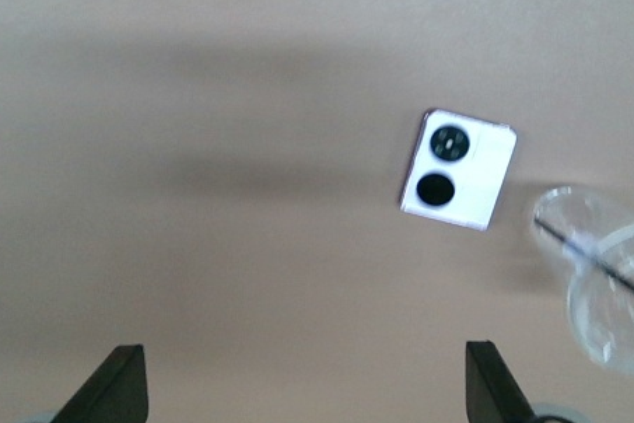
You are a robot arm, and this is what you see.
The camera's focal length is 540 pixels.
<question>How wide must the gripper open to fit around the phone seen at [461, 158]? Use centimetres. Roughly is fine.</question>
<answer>8</answer>
